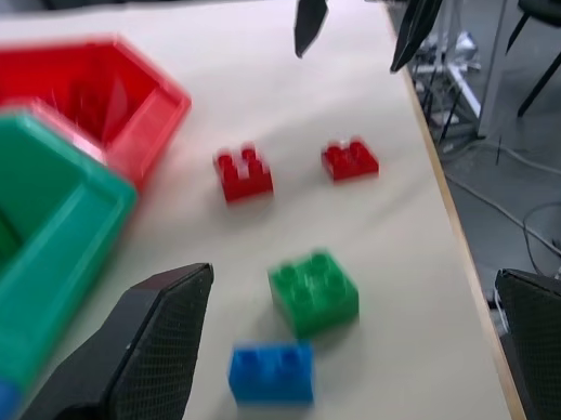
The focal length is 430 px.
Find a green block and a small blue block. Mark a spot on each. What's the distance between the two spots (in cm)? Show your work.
Green block: at (314, 292), depth ≈ 19.6 cm
Small blue block: at (268, 373), depth ≈ 16.6 cm
Offset in the image plane ≈ 3.4 cm
Depth offset = 19.6 - 16.6 = 3.0 cm
Distance = sqrt(offset in the image plane^2 + depth offset^2) = sqrt(3.4^2 + 3.0^2) = 4.5 cm
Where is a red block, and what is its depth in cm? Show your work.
Pixel: (244, 175)
Edges: (220, 178), (266, 166)
Apparent size = sqrt((266 - 220)^2 + (178 - 166)^2) = 48 px
Actual size ≈ 3.1 cm
Depth = focal length * actual size / apparent size = 430 * 3.1 / 48 = 27.8 cm
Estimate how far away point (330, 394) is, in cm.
17.8
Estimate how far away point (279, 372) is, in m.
0.17
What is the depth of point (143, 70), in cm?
30.9
